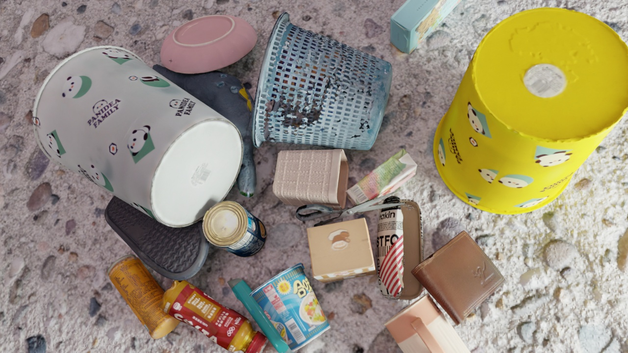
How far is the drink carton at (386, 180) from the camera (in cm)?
75.8
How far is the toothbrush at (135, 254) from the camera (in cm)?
80.7
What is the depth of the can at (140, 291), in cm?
76.5
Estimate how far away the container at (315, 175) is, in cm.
76.4
